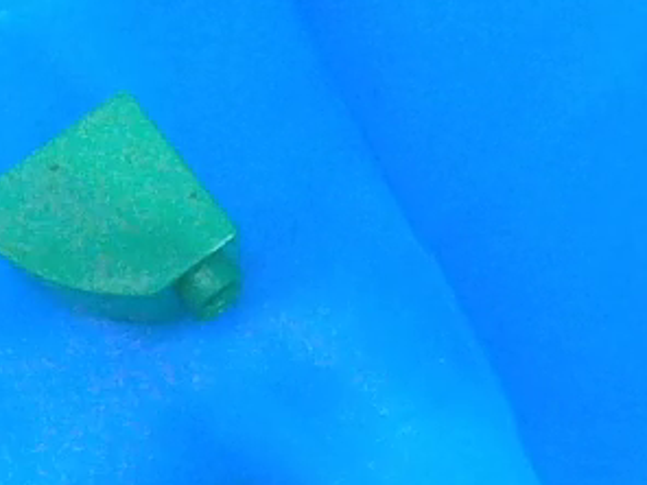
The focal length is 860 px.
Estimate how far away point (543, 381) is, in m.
0.138
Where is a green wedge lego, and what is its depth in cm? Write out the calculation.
Location: (108, 223)
Edge pixels: (54, 287), (195, 176)
Size in the image = √((195 − 54)² + (287 − 176)²) = 179 px
Real size ≈ 2.6 cm
Depth = focal length × real size / size in the image = 860 × 2.6 / 179 = 12.5 cm
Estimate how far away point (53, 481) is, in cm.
15.2
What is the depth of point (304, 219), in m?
0.159
